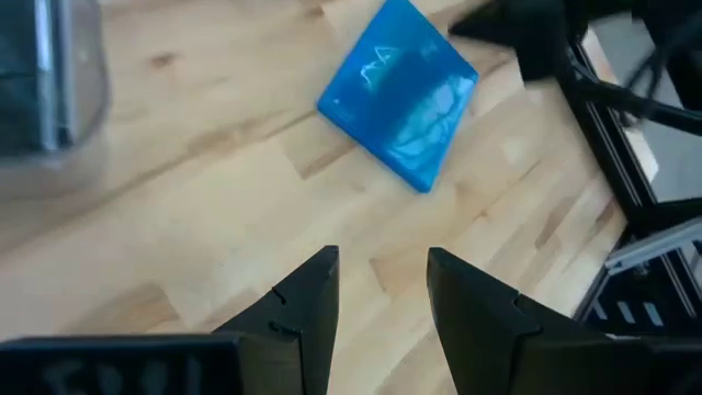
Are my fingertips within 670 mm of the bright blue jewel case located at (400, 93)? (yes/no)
yes

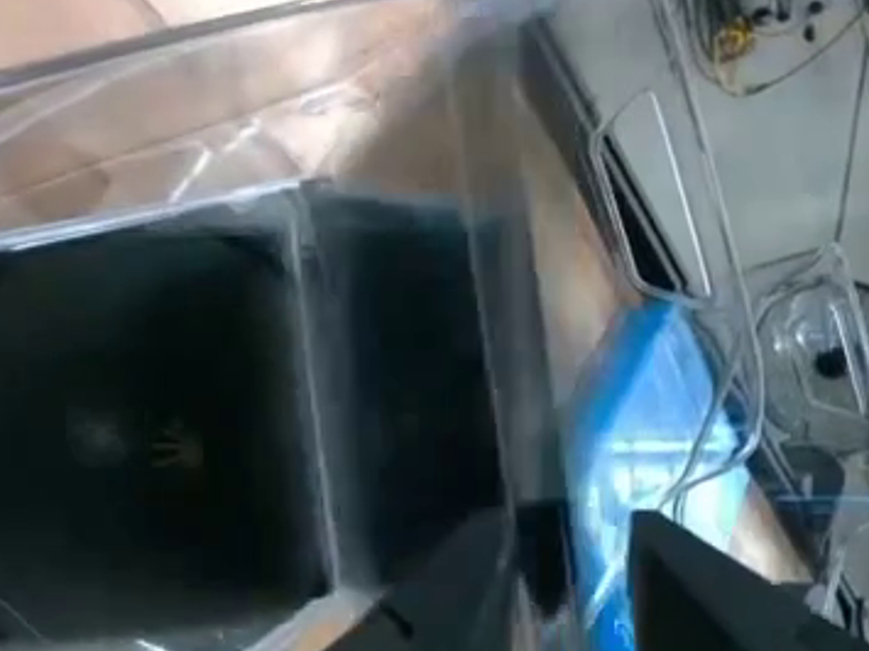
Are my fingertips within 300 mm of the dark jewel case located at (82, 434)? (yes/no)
yes

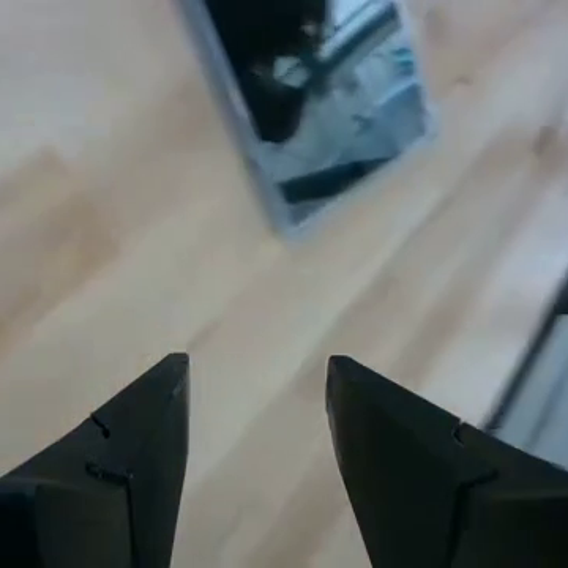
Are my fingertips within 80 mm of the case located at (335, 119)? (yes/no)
no

